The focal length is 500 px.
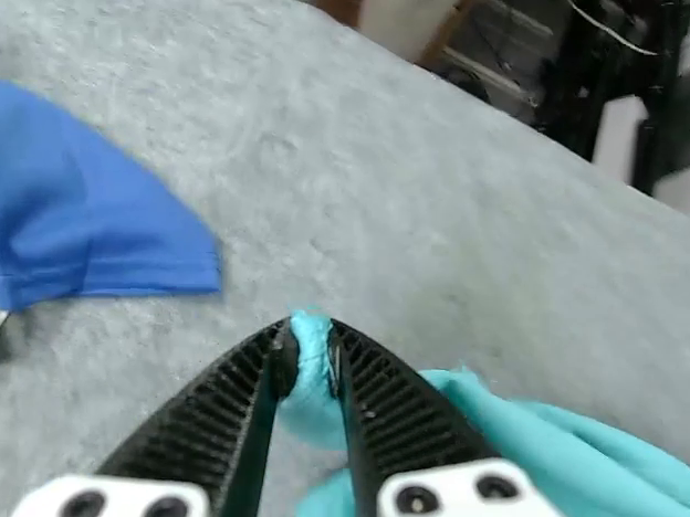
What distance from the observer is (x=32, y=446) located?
236mm

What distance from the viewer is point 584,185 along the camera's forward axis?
354mm

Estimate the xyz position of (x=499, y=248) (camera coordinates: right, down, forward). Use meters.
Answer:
(0.099, -0.007, 0.326)

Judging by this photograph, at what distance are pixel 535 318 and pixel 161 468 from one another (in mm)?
281

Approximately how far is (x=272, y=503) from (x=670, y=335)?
0.902 feet

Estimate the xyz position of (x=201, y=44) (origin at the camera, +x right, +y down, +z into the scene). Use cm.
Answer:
(-9.0, -13.5, 31.3)

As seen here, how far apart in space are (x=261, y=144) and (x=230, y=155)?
2.0 cm

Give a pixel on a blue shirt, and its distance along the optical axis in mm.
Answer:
(66, 213), 236 mm

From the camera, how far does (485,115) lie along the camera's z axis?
1.140ft

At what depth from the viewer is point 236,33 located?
32.0cm

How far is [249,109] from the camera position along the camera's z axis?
1.013 ft

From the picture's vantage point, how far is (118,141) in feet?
0.939

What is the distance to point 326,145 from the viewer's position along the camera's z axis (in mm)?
315

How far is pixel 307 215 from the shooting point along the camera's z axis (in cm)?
30.0

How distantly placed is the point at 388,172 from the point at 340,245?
60 mm

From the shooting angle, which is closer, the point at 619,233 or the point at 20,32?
the point at 20,32
